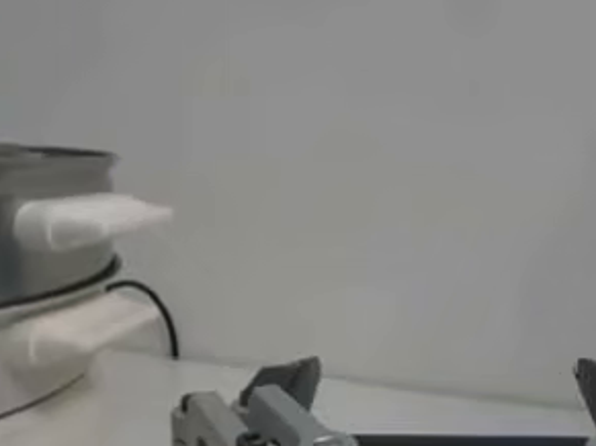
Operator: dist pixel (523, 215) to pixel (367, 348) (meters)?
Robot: Around 0.200 m.
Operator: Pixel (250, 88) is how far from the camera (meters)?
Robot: Approximately 0.680 m.
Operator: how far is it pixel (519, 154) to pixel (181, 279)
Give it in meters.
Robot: Looks like 0.371 m.
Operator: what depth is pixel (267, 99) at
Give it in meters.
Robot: It's roughly 0.674 m from the lens.
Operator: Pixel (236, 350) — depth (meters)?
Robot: It's roughly 0.713 m from the lens.
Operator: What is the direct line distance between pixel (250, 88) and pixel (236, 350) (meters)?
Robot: About 0.266 m apart.
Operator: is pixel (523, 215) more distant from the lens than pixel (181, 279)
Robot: No
